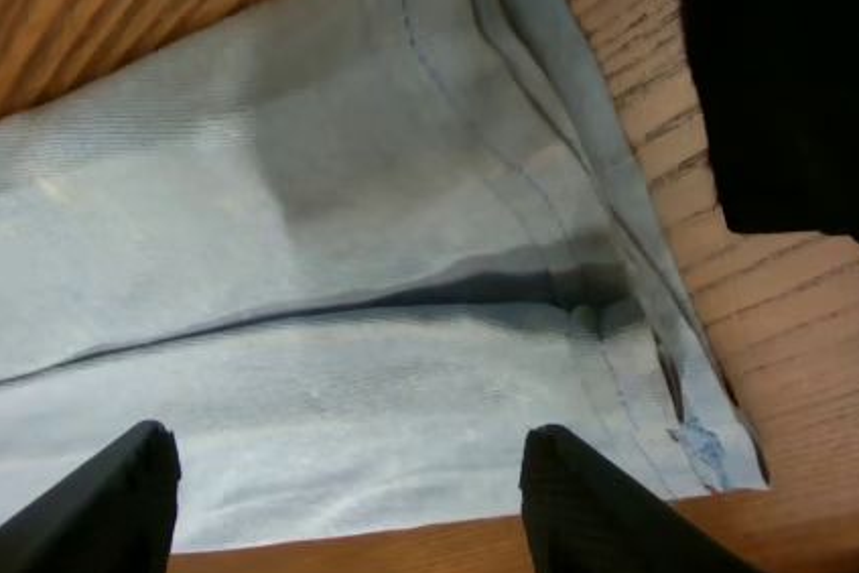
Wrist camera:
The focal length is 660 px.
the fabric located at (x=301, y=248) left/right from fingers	left by 11 mm
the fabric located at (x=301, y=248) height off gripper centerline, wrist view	up by 2 mm
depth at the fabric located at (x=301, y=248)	150 mm
